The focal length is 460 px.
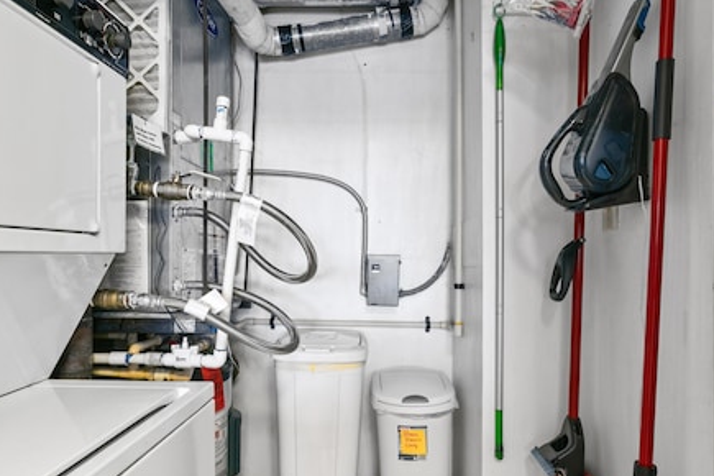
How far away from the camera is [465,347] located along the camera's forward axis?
71.3 inches

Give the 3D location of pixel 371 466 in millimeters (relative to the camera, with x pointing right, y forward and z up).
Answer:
(64, 1994, -1024)

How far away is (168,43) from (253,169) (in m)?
0.74

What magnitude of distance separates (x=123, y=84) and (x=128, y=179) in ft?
0.87

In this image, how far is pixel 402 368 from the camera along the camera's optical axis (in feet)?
6.45

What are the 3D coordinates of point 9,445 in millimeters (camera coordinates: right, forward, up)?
(-519, 652, -310)

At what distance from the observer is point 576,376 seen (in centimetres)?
129

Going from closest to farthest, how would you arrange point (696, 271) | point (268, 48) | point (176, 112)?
point (696, 271) → point (176, 112) → point (268, 48)

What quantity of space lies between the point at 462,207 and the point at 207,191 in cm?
109

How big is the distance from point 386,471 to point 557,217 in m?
1.08

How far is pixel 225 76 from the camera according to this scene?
1.97 metres

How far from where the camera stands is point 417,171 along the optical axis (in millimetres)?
2081

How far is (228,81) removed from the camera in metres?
2.02

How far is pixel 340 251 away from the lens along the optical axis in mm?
2072

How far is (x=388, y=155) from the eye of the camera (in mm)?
2093

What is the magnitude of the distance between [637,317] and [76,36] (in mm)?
1417

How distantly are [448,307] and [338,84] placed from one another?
1.13 meters

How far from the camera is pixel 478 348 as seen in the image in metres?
1.55

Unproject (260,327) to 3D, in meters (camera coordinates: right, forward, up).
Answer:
(-0.43, 2.00, -0.40)

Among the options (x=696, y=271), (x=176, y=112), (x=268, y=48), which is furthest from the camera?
(x=268, y=48)

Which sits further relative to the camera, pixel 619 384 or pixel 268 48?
pixel 268 48

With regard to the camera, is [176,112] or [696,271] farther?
[176,112]

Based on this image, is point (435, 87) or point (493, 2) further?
point (435, 87)
